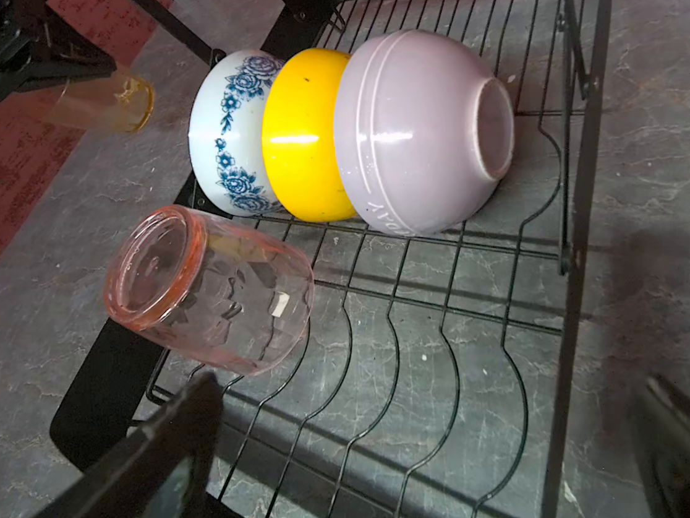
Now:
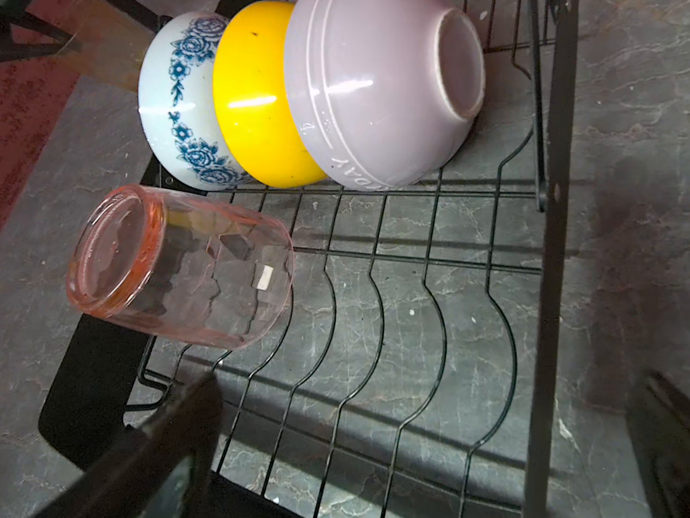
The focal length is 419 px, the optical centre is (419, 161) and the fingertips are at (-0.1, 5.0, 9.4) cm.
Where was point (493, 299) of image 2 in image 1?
[507, 353]
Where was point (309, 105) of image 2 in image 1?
[354, 151]
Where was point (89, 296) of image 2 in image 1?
[125, 308]
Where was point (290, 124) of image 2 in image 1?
[332, 165]
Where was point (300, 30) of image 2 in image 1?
[354, 83]
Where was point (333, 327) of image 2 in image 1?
[347, 363]
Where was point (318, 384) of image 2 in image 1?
[324, 420]
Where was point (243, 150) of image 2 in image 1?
[282, 184]
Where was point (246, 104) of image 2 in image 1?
[289, 141]
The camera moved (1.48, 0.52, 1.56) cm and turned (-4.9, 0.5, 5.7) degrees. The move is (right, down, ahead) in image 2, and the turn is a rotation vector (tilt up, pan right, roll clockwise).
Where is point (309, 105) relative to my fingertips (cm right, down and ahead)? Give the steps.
In image 1: (354, 151)
Lens distortion: small
Without the rotation = (354, 151) rotated by (4.9, -0.5, -5.7) degrees = (347, 122)
Disparity in x = 347 - 309 = 38 px
Pixels from centre = 347 - 419 = -72 px
Depth = (focal length · move right - pixels from centre · move ahead) / disparity = (419 · 1.48 - (-72) · 1.56) / 38 = (620.12 - (-112.32)) / 38 = 732.44 / 38 = 19.3 cm
Right of the camera ≈ -5.1 cm
Down from the camera ≈ -2.4 cm
Offset = (right, down, depth) - fingertips = (-5.1, -2.4, 19.3) - (-0.1, 5.0, 9.4) = (-5.0, -7.4, 9.9) cm
Between the fingers? no
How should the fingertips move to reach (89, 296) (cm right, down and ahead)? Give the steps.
In image 1: (125, 308)
Lens distortion: small
Without the rotation = (125, 308) rotated by (4.9, -0.5, -5.7) degrees = (142, 297)
Disparity in x = 142 - 89 = 53 px
Pixels from centre = 142 - 419 = -277 px
Depth = (focal length · move right - pixels from centre · move ahead) / disparity = (419 · 1.48 - (-277) · 1.56) / 53 = (620.12 - (-432.12)) / 53 = 1052.24 / 53 = 19.9 cm
Right of the camera ≈ -15.8 cm
Down from the camera ≈ 6.0 cm
Offset = (right, down, depth) - fingertips = (-15.8, 6.0, 19.9) - (-0.1, 5.0, 9.4) = (-15.7, 1.0, 10.5) cm
Between the fingers? no
